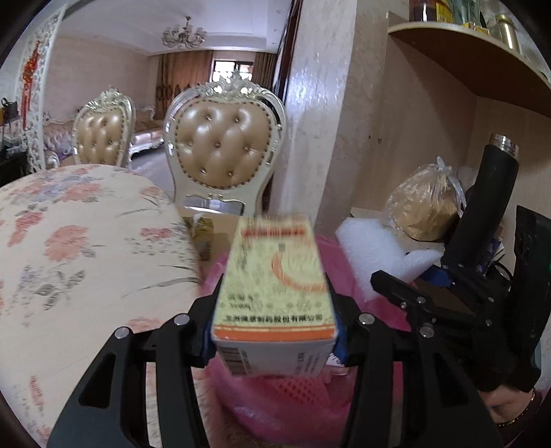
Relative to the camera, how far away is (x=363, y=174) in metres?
0.357

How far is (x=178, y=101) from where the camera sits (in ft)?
2.422

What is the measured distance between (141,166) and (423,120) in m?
3.737

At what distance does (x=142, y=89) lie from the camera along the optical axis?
11.811 ft

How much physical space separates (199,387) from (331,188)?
36.7cm

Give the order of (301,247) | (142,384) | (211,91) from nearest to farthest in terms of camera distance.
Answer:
(142,384), (301,247), (211,91)

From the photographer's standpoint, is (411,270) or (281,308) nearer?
(281,308)

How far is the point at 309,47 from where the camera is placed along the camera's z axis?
585mm

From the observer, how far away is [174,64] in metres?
3.675

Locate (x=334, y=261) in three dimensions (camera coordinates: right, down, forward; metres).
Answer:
(0.083, 0.048, 0.287)

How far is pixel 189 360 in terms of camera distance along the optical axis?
0.062m

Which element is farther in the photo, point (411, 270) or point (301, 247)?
point (411, 270)

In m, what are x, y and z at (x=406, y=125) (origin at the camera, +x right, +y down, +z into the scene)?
(0.238, -0.183, 0.299)

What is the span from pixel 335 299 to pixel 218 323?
0.178 feet

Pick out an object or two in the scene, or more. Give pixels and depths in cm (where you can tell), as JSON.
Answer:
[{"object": "black bottle", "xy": [496, 186]}, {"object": "yellow-green medicine box", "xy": [272, 286], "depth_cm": 9.4}, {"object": "padded chair", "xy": [220, 152], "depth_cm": 80.5}, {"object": "pink-lined trash bin", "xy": [275, 410]}, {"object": "floral cloth", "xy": [69, 241]}]

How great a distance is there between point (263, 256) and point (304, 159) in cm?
50.0

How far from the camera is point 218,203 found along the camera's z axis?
3.031ft

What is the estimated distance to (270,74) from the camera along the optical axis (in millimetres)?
3915
